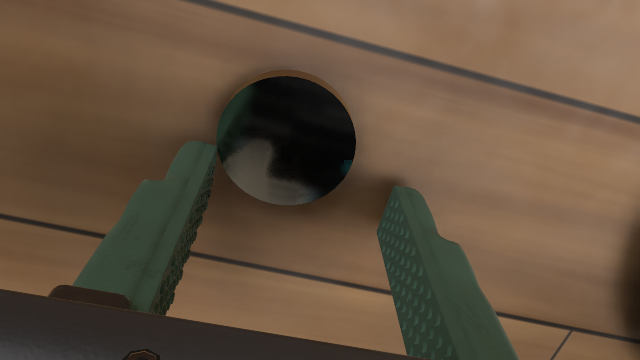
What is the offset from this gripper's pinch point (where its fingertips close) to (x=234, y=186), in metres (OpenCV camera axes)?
(-0.024, -0.001, 0.007)

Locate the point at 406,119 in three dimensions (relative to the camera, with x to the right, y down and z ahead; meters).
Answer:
(0.028, -0.020, 0.149)

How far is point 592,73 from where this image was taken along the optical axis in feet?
0.471

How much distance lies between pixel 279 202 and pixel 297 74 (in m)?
0.043

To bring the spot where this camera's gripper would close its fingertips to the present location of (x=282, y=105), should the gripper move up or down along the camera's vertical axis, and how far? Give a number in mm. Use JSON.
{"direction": "up", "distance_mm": 26}

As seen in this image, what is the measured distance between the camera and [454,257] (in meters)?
0.120

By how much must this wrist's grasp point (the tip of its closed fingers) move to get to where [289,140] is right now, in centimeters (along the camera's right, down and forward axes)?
(-0.3, -1.6, -0.9)

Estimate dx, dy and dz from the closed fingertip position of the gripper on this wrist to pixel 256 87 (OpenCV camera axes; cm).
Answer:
(-1.3, -3.1, -1.7)

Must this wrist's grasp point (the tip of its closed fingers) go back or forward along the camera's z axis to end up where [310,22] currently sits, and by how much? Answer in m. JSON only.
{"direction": "back", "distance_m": 0.018}

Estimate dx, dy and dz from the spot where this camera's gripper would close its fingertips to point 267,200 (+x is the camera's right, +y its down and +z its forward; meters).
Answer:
(-0.011, 0.003, 0.000)

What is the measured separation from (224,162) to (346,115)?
4.2cm

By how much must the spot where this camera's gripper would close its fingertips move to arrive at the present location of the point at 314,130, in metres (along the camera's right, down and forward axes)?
(0.004, -0.019, -0.011)

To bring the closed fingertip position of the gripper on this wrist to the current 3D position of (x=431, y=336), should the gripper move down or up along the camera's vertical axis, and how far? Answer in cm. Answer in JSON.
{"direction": "down", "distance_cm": 3.1}

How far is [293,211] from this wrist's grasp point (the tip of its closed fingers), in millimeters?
15

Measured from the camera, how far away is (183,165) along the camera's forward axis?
0.413 feet

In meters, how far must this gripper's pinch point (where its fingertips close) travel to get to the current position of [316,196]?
0.005

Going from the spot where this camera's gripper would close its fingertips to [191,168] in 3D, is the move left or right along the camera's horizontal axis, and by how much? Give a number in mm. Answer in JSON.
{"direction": "left", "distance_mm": 29}

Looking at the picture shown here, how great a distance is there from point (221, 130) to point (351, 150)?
1.63 inches

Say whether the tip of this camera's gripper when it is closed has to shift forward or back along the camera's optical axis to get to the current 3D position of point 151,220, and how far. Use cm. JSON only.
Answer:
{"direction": "back", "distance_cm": 5.2}

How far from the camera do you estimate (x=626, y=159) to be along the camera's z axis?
158 mm
